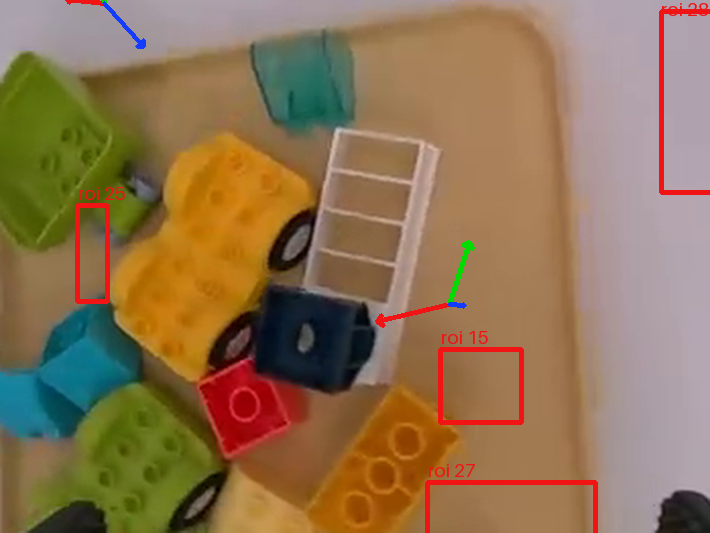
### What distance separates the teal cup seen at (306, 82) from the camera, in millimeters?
about 325 mm

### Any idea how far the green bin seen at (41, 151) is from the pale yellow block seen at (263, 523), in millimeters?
about 187 mm

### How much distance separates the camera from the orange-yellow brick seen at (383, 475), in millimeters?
about 306 mm

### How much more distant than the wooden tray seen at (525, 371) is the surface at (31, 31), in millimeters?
about 102 mm

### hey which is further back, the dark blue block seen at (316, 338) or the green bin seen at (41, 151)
the green bin

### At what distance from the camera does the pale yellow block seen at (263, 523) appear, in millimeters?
about 322 mm

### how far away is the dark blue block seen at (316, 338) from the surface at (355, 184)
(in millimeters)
about 75 mm

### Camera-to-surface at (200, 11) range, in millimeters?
about 372 mm

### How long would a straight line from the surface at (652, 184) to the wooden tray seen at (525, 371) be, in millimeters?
about 86 mm

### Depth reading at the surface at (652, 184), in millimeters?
about 296 mm

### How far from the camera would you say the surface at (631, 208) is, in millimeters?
about 298 mm

